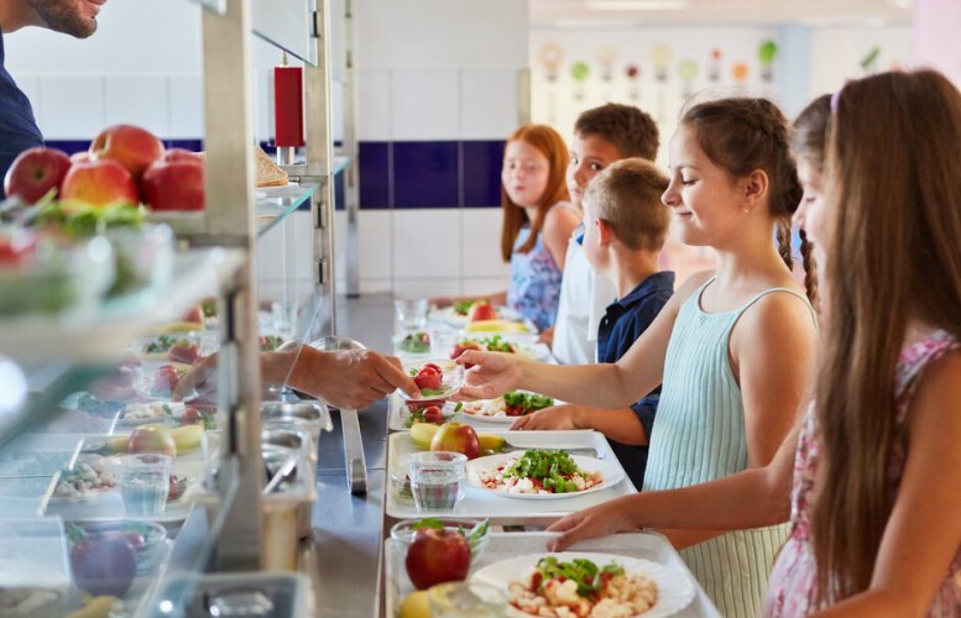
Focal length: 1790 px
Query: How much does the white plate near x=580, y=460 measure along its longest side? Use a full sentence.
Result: Physically, the white plate near x=580, y=460 is about 0.25m in length.
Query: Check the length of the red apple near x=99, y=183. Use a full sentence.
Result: The physical length of the red apple near x=99, y=183 comes to roughly 0.07m.
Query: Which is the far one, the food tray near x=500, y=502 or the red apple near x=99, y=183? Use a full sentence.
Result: In this photo, of the food tray near x=500, y=502 and the red apple near x=99, y=183, the more distant one is the food tray.
